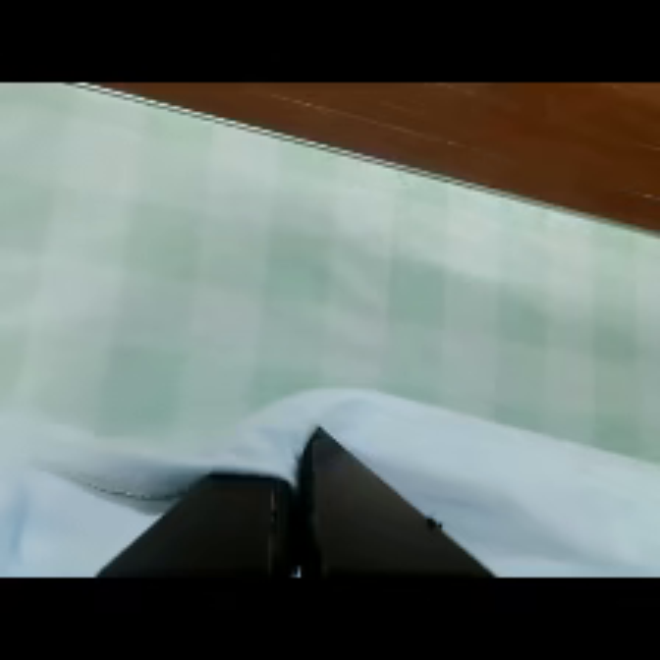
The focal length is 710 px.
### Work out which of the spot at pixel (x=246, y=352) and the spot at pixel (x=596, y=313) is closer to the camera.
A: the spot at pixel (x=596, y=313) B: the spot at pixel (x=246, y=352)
B

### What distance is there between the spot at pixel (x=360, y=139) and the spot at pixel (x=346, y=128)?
1.1 cm

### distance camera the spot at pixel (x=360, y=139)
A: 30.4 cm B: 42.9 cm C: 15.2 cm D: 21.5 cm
B

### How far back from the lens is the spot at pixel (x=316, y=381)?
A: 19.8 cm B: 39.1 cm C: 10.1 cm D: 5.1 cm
B

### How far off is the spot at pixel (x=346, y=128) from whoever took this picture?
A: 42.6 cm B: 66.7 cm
A

